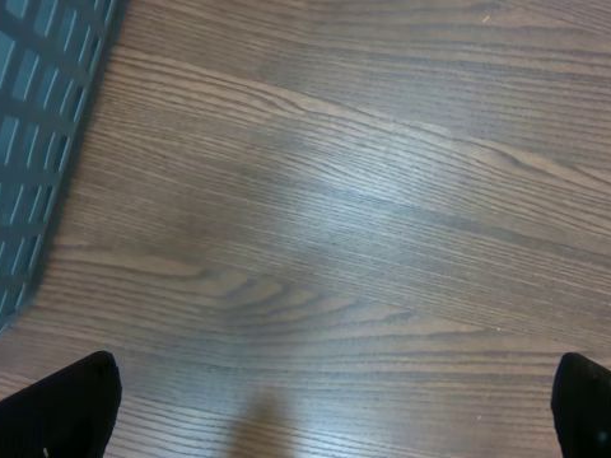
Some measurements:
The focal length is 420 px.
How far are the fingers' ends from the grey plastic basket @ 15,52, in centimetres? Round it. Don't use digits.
Twenty-two centimetres
